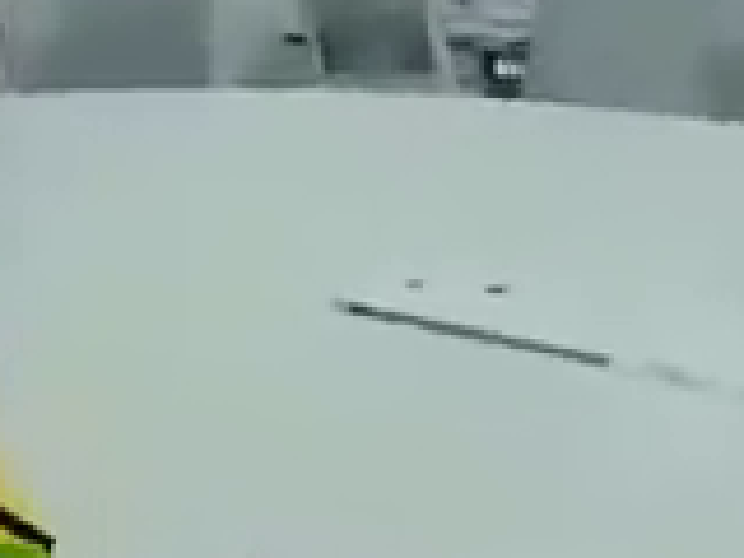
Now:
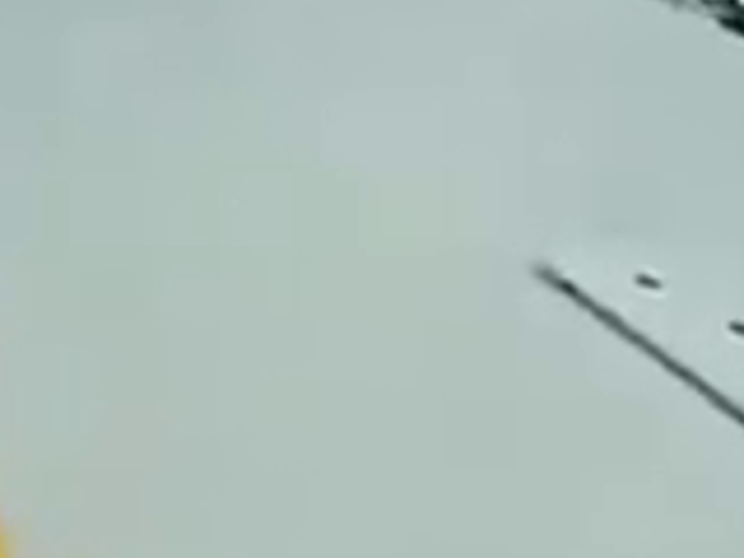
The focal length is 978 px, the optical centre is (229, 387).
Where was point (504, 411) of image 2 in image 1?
[330, 385]
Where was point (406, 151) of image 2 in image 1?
[217, 263]
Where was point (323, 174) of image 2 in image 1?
[160, 295]
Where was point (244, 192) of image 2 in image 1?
[107, 322]
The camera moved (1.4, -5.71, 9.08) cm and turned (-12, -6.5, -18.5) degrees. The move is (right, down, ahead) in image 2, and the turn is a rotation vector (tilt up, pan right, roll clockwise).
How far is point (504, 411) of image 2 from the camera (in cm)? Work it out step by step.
In image 1: (330, 385)
Lens distortion: too large to triangulate
Estimated depth ≈ 23.0 cm
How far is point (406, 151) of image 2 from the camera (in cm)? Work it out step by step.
In image 1: (217, 263)
Lens distortion: too large to triangulate
Estimated depth ≈ 36.0 cm
